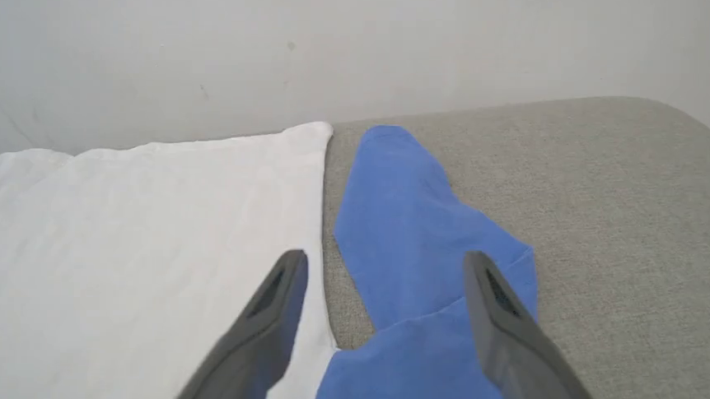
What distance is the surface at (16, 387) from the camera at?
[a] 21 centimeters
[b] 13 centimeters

a

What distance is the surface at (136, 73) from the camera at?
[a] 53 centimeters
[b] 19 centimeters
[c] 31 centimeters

a

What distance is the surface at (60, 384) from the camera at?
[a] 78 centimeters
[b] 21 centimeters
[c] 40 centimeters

b

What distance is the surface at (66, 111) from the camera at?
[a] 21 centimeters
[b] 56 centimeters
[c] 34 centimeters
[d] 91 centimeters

b

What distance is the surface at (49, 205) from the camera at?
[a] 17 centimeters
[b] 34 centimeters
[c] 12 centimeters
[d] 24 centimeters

b

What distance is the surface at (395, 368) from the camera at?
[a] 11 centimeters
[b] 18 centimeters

b

